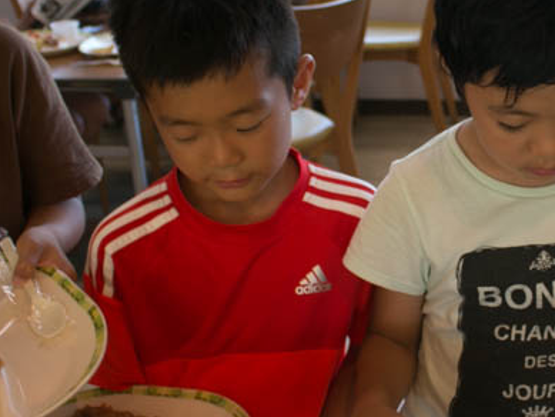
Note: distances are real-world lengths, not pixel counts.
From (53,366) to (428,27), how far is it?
340 centimetres

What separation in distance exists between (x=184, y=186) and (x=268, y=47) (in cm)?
22

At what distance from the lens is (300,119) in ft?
11.4

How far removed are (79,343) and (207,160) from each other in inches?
9.6

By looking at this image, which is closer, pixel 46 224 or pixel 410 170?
pixel 410 170

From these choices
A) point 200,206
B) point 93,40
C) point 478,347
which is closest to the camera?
point 478,347

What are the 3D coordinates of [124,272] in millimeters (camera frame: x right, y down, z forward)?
(-181, 76, 1213)

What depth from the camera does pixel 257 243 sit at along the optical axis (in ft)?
3.89

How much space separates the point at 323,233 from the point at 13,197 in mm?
472

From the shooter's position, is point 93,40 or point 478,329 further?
point 93,40

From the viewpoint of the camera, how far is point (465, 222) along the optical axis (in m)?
1.01

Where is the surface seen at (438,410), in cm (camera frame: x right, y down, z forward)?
(18, 23, 110)

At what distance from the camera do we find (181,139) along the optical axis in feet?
3.63

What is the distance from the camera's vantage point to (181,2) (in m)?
1.11

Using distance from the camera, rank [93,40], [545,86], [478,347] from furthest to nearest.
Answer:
1. [93,40]
2. [478,347]
3. [545,86]

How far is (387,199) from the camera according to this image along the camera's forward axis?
104cm

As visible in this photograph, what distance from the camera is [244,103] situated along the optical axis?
3.60ft

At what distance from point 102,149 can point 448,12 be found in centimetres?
336

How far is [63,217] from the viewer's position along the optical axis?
4.59 feet

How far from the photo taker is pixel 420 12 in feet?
16.2

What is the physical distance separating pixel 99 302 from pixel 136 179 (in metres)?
2.34

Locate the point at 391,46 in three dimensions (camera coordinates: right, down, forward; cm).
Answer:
(53, -75, 444)

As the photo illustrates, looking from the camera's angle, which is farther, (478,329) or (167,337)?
(167,337)
